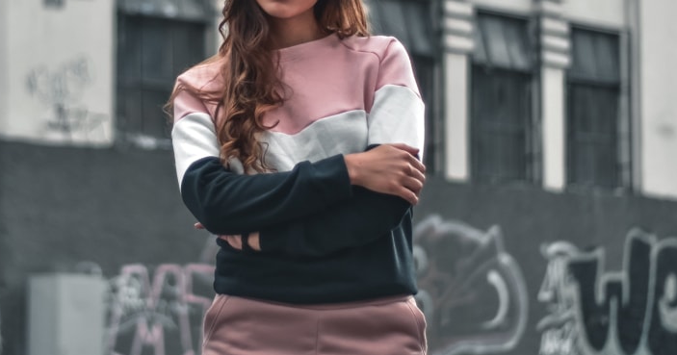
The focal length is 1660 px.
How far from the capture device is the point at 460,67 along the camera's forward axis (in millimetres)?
17757

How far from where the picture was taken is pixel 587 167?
19356 millimetres

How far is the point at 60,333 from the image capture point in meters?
13.6

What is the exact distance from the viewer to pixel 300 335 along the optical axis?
3.10 metres

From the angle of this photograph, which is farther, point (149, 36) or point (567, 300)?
point (567, 300)

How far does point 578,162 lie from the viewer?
19.3m

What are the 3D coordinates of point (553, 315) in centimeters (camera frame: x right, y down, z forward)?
(238, 153, 1866)

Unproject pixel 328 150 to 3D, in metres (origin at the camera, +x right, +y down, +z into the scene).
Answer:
(-0.02, -0.05, 3.19)

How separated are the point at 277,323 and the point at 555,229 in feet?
51.9

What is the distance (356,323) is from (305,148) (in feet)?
1.16

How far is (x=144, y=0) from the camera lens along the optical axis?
49.6 feet

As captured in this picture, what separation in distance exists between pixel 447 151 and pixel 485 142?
80cm

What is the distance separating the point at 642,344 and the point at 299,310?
17.0m

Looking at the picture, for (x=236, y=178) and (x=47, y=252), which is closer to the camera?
(x=236, y=178)

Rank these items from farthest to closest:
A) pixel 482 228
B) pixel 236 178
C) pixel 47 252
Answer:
pixel 482 228 > pixel 47 252 > pixel 236 178

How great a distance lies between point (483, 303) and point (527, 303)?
72 cm

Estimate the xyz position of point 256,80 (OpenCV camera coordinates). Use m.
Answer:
(-0.16, -0.19, 3.20)

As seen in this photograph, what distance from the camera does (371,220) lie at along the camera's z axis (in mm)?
3102

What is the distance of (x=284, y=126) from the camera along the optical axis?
3.21 m

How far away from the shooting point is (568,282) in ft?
61.9

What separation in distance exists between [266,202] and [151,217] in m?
11.9

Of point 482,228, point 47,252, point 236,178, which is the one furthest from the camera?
point 482,228

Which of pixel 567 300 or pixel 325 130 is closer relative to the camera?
pixel 325 130
